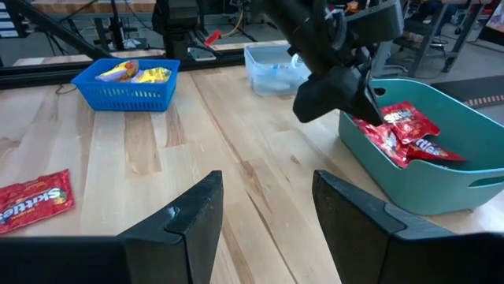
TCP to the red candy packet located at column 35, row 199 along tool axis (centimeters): 13.3
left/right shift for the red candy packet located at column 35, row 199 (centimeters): 23.8 to the left
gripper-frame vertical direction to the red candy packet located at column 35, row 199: down
